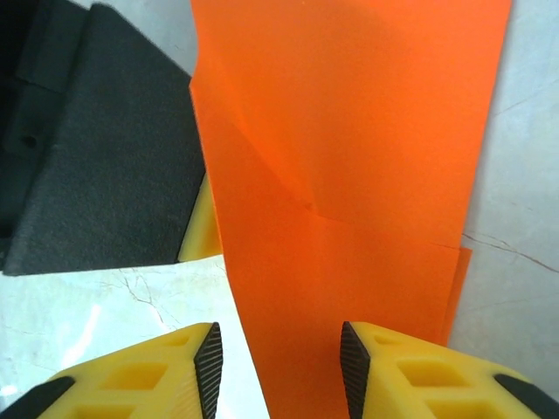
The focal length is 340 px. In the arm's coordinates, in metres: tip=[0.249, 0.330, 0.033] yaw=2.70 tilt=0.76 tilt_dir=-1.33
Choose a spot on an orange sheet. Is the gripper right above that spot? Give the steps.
Orange sheet: at (342, 109)
Going straight down, the gripper lands at: (299, 331)
Error right in the picture ~ 0.014 m
Error up in the picture ~ 0.067 m
Picture right, in the arm's axes = (cos(yaw), sin(yaw)) = (cos(2.70), sin(2.70)) = (-0.904, 0.427)
Picture up, in the arm's axes = (-sin(yaw), cos(yaw)) = (-0.427, -0.904)
Move = error right * picture right + error up * picture up = 0.014 * (-0.904, 0.427) + 0.067 * (-0.427, -0.904) = (-0.041, -0.055) m
Target = tip + move = (0.249, 0.330) + (-0.041, -0.055) = (0.208, 0.275) m
Distance to move = sqrt((-0.041)**2 + (-0.055)**2) = 0.069 m
Lined up (within 0.02 m)? 0.069 >= 0.02, so no
